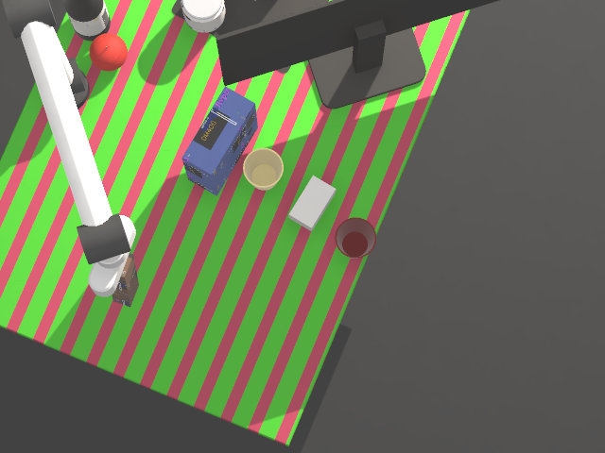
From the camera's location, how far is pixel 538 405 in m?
5.126

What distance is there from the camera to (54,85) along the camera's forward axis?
12.600ft

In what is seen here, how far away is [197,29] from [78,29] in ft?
0.778

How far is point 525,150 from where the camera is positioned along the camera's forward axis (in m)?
5.226

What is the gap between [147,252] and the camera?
4.403 metres

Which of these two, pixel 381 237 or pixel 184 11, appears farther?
pixel 381 237

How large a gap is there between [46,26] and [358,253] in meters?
0.870

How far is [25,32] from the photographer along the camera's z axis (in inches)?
151.65

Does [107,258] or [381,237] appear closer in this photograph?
[107,258]

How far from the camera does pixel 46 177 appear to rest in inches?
174.35

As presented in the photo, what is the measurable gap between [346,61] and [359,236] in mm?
355

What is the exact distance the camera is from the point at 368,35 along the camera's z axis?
13.729 ft

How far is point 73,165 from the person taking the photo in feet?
12.567

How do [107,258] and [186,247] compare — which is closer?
[107,258]

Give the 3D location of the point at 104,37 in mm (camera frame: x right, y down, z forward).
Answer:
(-393, -376, 4410)

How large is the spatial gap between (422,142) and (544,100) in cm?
30.7

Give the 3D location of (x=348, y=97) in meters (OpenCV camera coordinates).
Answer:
(0.092, -0.258, 4.441)
